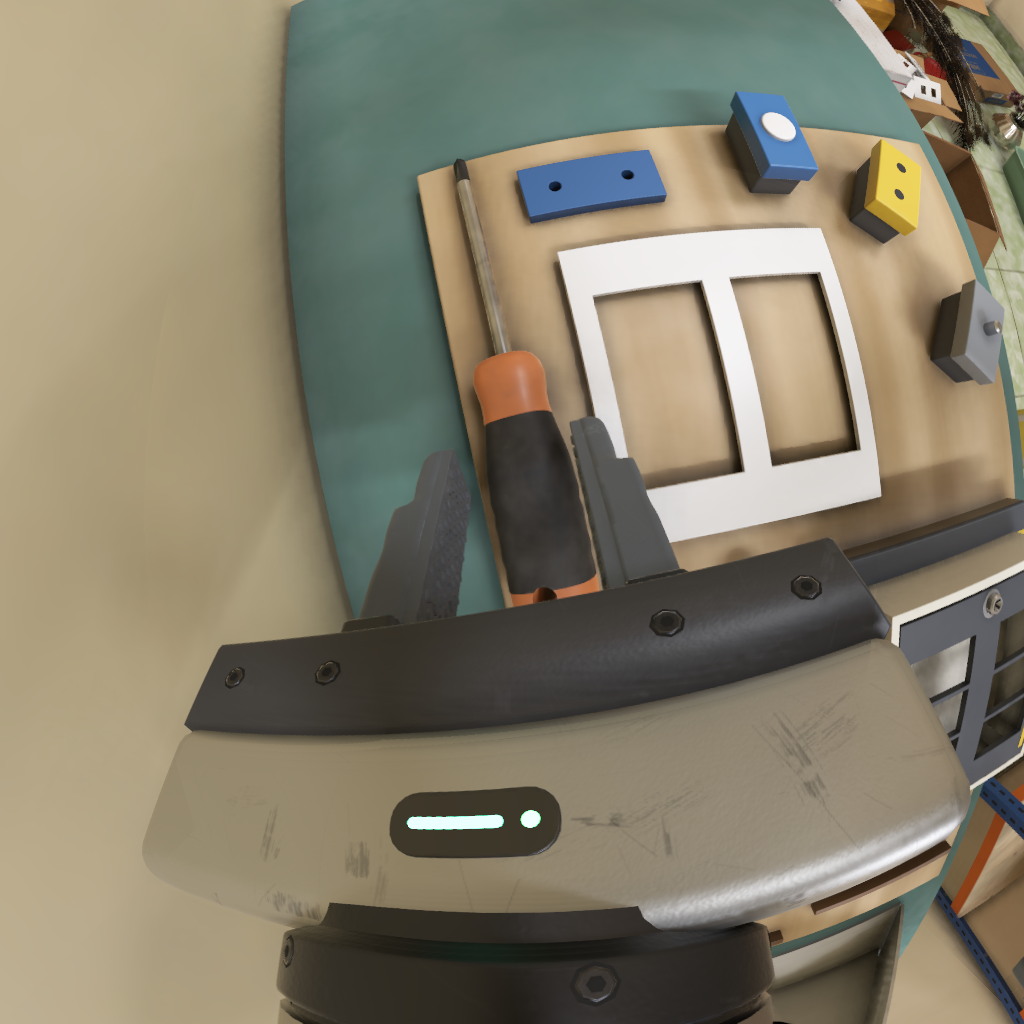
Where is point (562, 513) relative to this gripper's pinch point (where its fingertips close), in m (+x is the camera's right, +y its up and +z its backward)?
(0.015, -0.017, -0.005)

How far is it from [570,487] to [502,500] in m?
0.02

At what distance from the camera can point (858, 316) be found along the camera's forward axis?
15.8 centimetres

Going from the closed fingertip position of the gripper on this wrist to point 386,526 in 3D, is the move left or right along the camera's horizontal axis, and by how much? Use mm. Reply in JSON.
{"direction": "left", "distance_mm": 59}

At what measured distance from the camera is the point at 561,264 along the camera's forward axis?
0.17 meters

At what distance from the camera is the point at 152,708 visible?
0.10 metres

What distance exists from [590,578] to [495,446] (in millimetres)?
57

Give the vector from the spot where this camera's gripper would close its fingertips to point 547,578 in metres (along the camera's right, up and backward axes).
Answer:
(0.010, -0.039, -0.006)

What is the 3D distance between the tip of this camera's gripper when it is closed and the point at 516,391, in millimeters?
26

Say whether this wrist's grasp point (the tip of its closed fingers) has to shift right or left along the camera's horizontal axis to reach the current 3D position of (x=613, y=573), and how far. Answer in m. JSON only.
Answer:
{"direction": "right", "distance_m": 0.017}

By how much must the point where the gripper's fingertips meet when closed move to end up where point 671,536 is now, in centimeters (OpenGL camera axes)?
(6.0, -2.6, -2.2)

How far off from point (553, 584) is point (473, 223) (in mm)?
146

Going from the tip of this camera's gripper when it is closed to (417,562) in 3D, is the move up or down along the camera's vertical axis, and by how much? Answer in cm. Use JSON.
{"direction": "down", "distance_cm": 2.8}

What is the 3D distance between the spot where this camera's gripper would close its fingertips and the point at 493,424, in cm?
2.0

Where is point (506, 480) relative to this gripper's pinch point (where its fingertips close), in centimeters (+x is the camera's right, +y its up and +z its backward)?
(-0.4, -0.6, -0.8)

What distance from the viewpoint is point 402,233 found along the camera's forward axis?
0.19 metres

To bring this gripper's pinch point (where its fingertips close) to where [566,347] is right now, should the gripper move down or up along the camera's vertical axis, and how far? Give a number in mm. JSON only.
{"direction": "up", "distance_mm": 49}

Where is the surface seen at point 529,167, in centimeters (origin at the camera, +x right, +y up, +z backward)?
(0.8, 15.4, -17.0)

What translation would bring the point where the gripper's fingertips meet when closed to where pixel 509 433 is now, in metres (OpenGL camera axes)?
(-0.003, 0.010, -0.008)

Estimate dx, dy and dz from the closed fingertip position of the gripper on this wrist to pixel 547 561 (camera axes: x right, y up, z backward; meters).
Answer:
(0.010, -0.034, -0.005)
